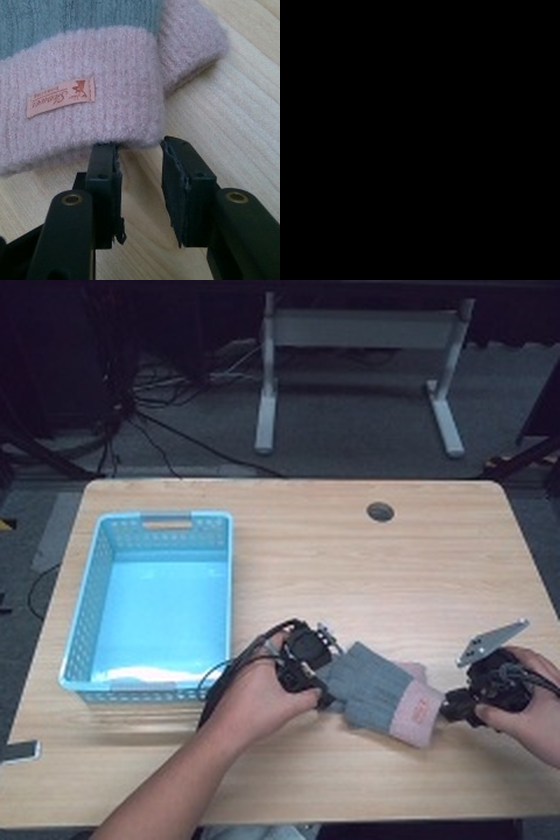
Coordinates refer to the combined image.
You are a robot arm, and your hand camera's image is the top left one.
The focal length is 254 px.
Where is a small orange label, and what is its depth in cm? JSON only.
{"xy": [59, 96], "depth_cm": 10.8}
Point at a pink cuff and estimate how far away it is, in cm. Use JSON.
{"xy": [71, 111], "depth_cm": 10.7}
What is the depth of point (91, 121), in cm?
10.5
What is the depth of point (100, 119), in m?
0.105
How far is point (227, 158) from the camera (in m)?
0.122
